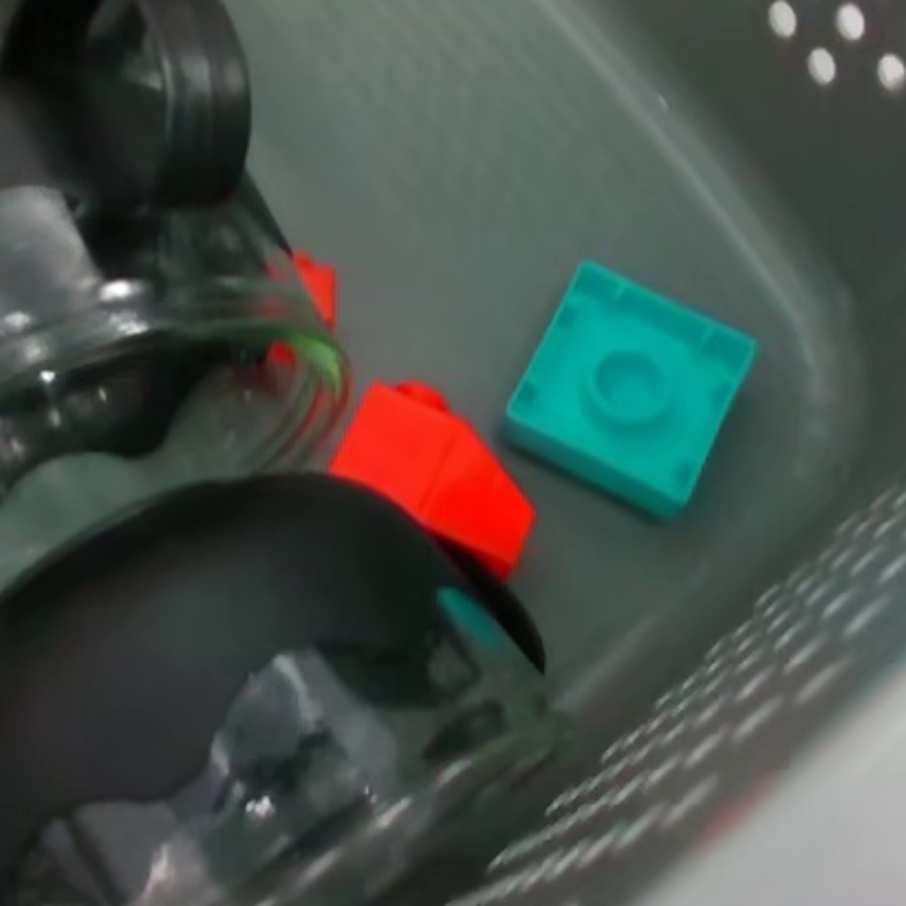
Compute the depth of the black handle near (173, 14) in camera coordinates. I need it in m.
Maybe 0.136 m.
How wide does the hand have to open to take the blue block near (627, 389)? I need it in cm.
3.2 cm, roughly.
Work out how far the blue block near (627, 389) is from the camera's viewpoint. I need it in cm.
Maybe 22.1 cm.
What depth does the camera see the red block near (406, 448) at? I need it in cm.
I'd estimate 20.5 cm.
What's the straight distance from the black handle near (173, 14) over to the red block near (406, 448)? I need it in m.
Around 0.085 m, point to point.
